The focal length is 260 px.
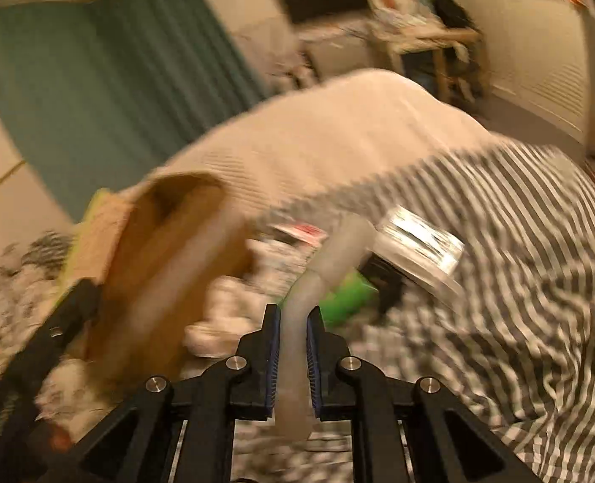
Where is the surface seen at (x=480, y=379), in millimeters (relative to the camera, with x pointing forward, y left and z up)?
(158, -157, -116)

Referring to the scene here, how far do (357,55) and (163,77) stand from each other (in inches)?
68.92

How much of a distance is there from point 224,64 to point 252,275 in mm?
2302

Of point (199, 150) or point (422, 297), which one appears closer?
point (422, 297)

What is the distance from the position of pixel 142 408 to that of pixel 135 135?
2.176 meters

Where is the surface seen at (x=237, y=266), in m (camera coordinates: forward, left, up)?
(0.338, 0.079, -0.033)

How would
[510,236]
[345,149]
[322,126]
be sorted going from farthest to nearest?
[322,126], [345,149], [510,236]

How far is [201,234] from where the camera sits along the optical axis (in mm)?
285

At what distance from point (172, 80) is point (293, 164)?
2309 mm

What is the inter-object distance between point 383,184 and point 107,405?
1.593 feet

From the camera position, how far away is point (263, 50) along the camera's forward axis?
182.7 centimetres

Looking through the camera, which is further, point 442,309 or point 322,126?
point 322,126

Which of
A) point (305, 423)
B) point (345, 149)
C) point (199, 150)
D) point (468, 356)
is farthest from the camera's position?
point (199, 150)

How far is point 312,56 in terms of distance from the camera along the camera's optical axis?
1.617 metres

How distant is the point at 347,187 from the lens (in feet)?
1.255

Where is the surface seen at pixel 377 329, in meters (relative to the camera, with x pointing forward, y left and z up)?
(0.243, -0.081, -0.088)

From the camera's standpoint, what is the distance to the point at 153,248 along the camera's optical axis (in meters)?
0.238

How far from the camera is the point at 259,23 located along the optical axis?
1.651 m

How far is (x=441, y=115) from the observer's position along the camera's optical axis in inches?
17.32

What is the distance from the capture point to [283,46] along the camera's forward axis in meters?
1.814

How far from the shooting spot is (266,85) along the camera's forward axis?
2.048 meters

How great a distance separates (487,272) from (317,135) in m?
0.405

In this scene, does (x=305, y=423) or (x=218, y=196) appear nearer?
(x=305, y=423)
